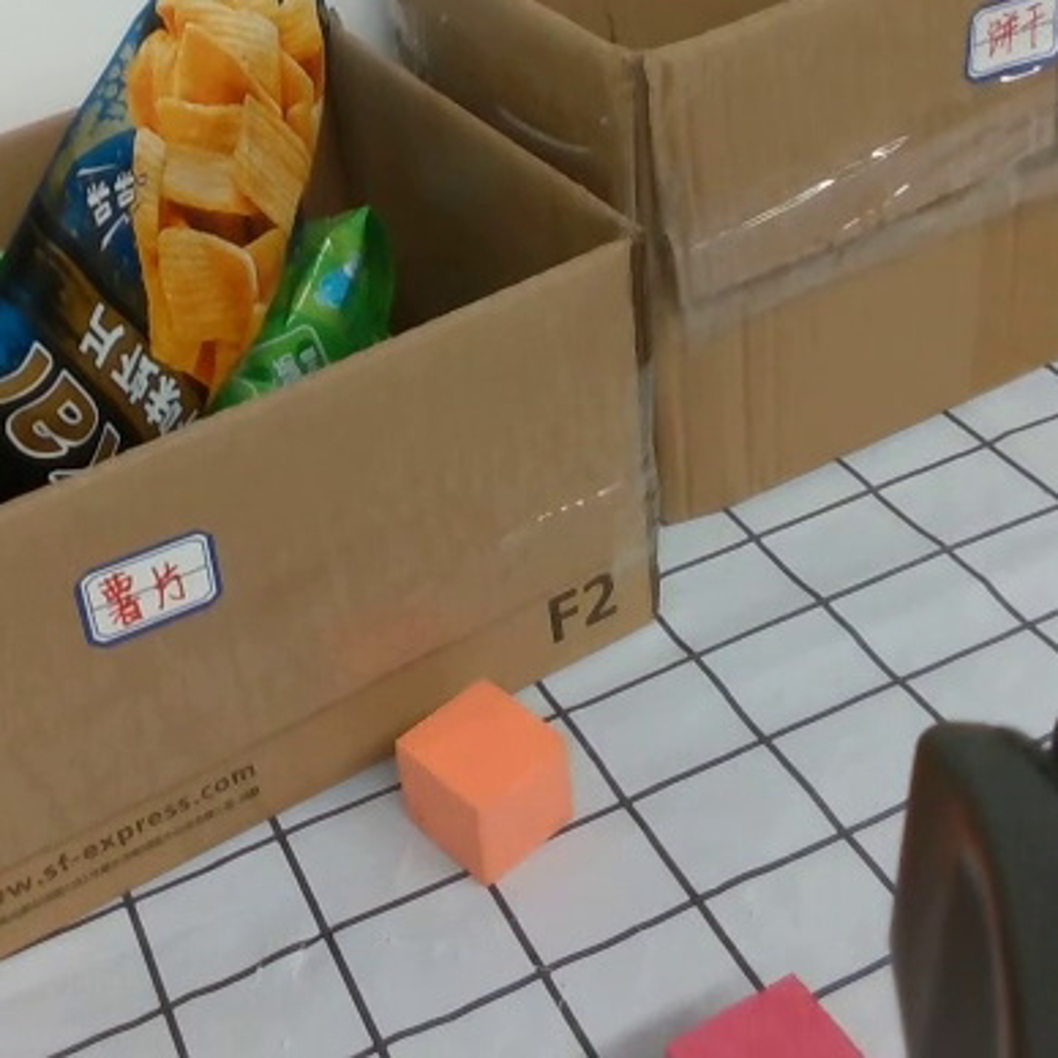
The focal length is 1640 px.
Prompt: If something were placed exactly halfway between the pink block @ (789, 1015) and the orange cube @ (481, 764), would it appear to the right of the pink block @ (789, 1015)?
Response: no

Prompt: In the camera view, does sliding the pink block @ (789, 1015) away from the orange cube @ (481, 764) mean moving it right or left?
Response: right

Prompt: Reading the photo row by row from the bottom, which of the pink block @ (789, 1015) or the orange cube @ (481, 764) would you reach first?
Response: the pink block

